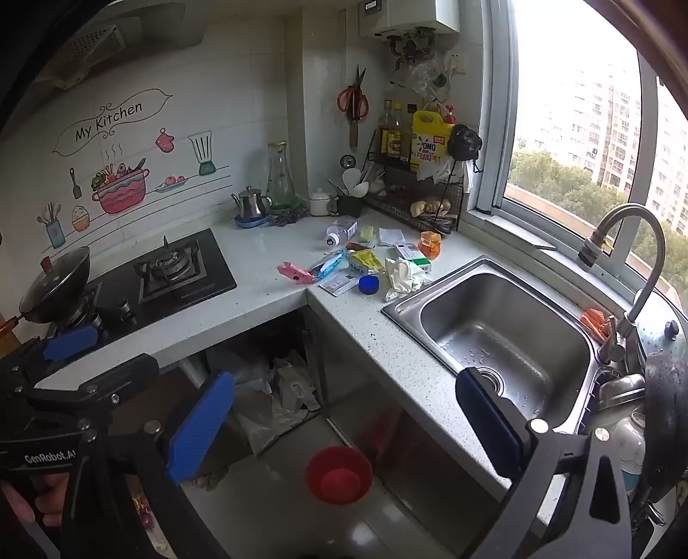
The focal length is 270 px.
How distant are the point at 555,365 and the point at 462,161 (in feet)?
2.04

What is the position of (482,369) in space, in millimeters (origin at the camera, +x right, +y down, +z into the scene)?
(367, 206, 618)

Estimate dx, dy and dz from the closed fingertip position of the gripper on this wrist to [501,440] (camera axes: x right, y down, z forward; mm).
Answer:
(48, 10, -67)

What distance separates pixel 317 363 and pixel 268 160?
0.76 metres

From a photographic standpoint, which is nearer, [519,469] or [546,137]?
[519,469]

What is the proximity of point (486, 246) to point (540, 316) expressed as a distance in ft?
0.96

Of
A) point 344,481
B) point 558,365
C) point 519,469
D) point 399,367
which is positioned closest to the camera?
point 519,469

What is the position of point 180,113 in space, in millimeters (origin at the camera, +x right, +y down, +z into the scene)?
(-556, -601, 594)

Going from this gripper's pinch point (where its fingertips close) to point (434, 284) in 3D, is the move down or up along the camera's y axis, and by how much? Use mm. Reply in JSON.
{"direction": "up", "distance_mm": 58}

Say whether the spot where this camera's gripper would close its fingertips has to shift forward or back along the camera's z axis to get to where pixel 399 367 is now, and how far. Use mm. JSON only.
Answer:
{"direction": "forward", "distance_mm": 286}

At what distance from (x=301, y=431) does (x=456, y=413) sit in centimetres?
91.6

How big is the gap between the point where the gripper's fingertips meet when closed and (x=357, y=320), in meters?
0.37

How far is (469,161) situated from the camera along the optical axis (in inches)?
24.38

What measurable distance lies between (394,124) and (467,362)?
0.81 meters

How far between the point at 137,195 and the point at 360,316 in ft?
2.82

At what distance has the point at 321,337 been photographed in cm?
65.4

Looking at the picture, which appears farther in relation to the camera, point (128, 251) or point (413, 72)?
point (128, 251)

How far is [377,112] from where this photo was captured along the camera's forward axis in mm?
810

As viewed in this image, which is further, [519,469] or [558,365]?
[558,365]

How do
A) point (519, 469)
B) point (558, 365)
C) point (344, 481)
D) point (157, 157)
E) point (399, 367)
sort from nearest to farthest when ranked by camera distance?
point (519, 469) < point (399, 367) < point (558, 365) < point (157, 157) < point (344, 481)

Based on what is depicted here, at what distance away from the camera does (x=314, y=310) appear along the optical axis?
1.918 ft

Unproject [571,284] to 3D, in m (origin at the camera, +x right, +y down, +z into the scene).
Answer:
(0.626, -0.024, 0.529)

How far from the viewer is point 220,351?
0.73 meters

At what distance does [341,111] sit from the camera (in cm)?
76.5

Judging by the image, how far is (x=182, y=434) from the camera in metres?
0.06

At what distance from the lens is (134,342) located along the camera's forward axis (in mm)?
433

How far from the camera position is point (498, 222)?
70.9 cm
